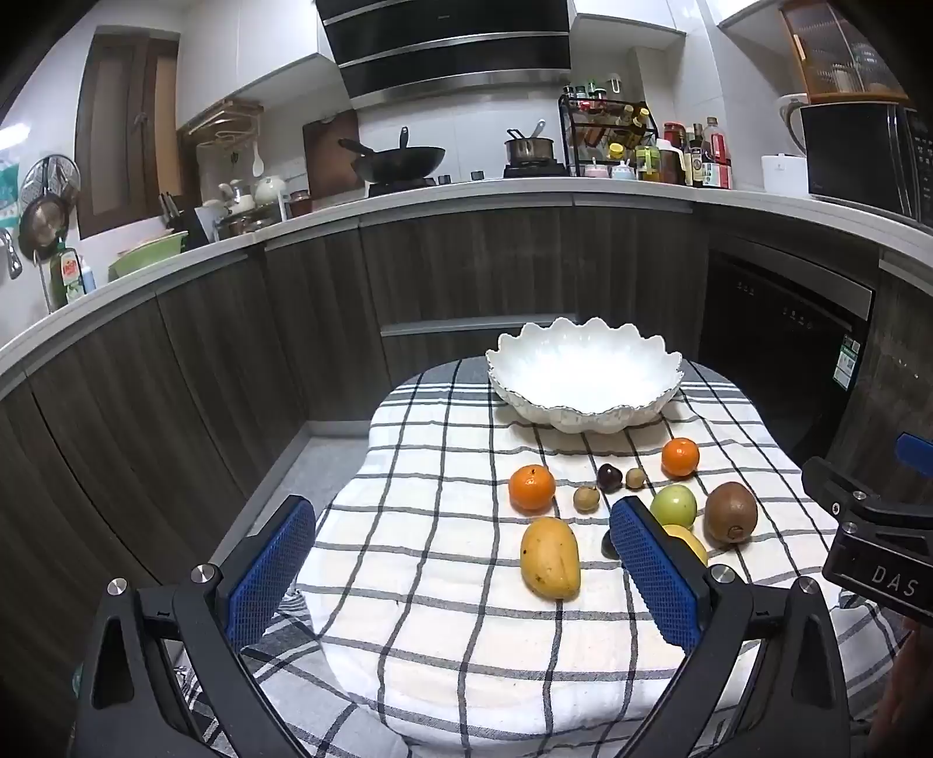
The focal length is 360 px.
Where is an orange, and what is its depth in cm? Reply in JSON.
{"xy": [532, 485], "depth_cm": 33.5}
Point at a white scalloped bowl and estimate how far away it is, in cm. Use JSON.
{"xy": [590, 377], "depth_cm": 55.8}
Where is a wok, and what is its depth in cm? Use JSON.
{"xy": [403, 164], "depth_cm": 97.9}
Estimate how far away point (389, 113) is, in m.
1.16
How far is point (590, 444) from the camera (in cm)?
42.6
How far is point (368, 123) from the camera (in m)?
1.19
